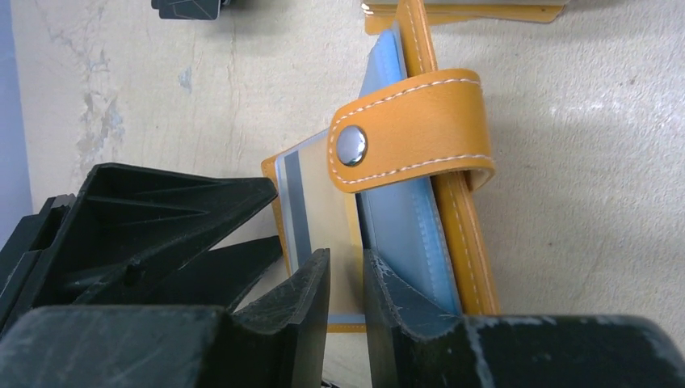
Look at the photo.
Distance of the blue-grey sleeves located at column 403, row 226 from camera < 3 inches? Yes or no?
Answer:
no
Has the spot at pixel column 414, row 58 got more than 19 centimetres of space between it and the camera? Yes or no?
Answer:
no
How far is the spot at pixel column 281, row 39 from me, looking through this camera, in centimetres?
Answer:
19.6 centimetres
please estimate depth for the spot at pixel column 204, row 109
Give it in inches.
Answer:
9.4 inches
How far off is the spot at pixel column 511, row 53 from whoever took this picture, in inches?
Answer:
5.4 inches
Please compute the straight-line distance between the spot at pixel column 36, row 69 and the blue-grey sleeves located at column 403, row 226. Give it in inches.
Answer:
19.0 inches
